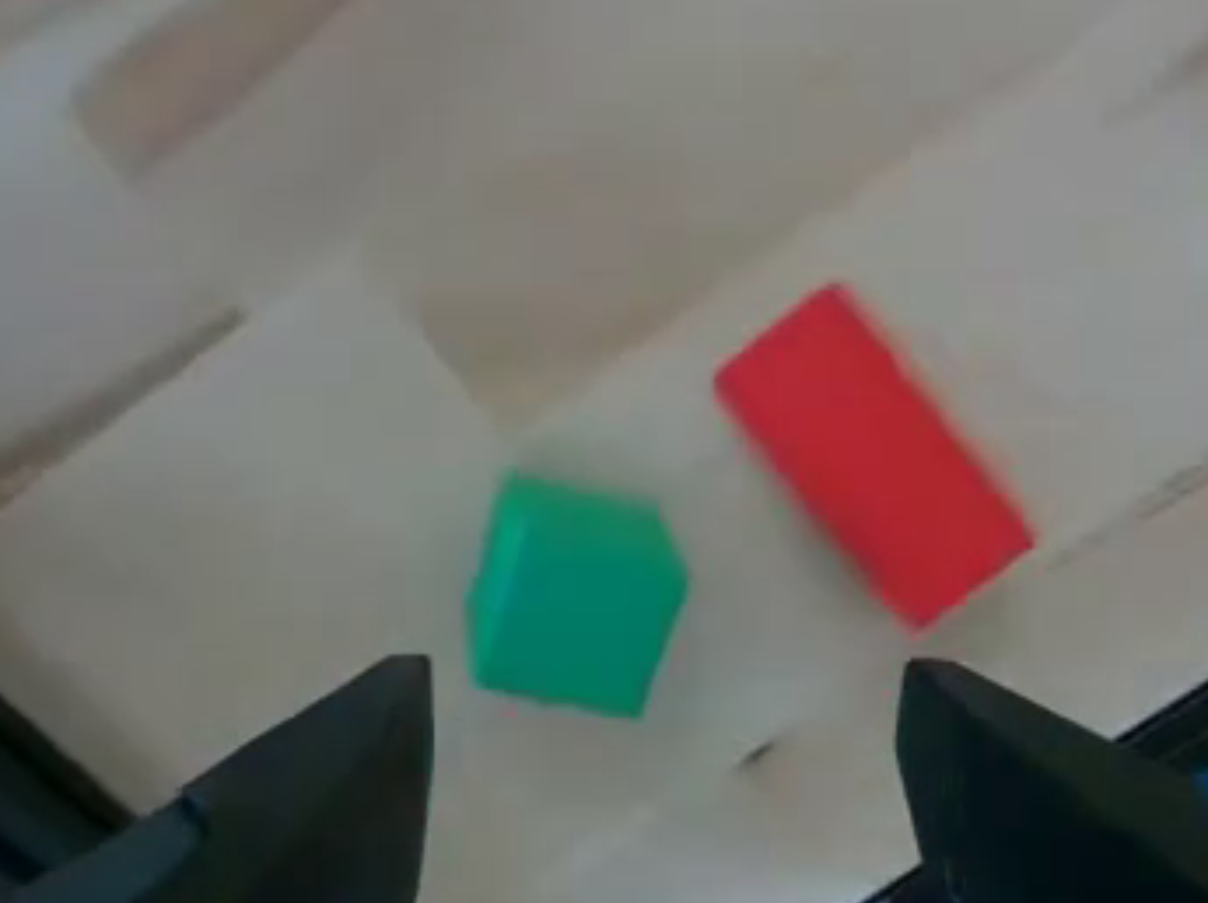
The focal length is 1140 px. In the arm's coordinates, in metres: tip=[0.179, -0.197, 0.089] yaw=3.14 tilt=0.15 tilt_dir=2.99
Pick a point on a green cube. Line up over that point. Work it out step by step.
Green cube: at (579, 589)
Going straight down, the gripper lands at: (551, 412)
Offset right in the image ≈ 0.001 m
Offset up in the image ≈ -0.024 m
Image right, in the arm's axes = (cos(yaw), sin(yaw)) = (cos(3.14), sin(3.14)) = (-1.000, 0.002)
Image up, in the arm's axes = (-sin(yaw), cos(yaw)) = (-0.002, -1.000)
Move = offset right * image right + offset up * image up = 0.001 * (-1.000, 0.002) + (-0.024) * (-0.002, -1.000) = (-0.001, 0.024) m
Target = tip + move = (0.179, -0.197) + (-0.001, 0.024) = (0.178, -0.173) m
Length of the move = sqrt((-0.001)^2 + 0.024^2) = 0.024 m
Already lined up (within 0.02 m)? 0.024 >= 0.02, so no
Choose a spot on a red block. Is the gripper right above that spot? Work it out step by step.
Red block: at (891, 477)
Going straight down, the gripper lands at: (551, 412)
Offset right in the image ≈ 0.060 m
Offset up in the image ≈ -0.010 m
Image right, in the arm's axes = (cos(yaw), sin(yaw)) = (cos(3.14), sin(3.14)) = (-1.000, 0.002)
Image up, in the arm's axes = (-sin(yaw), cos(yaw)) = (-0.002, -1.000)
Move = offset right * image right + offset up * image up = 0.060 * (-1.000, 0.002) + (-0.010) * (-0.002, -1.000) = (-0.060, 0.010) m
Target = tip + move = (0.179, -0.197) + (-0.060, 0.010) = (0.119, -0.187) m
Length of the move = sqrt((-0.060)^2 + 0.010^2) = 0.061 m
Lined up (within 0.02 m)? 0.061 >= 0.02, so no
